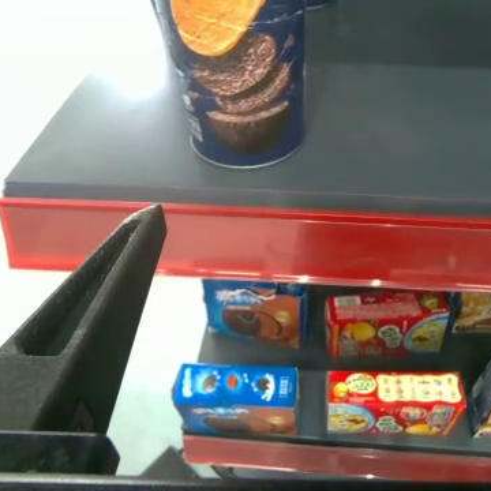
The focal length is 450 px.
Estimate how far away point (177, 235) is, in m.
0.234
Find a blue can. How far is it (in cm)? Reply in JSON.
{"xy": [235, 40], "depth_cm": 19.3}
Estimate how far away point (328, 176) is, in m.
0.233
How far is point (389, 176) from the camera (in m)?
0.233
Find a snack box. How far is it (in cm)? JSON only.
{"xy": [409, 403], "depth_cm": 47.2}
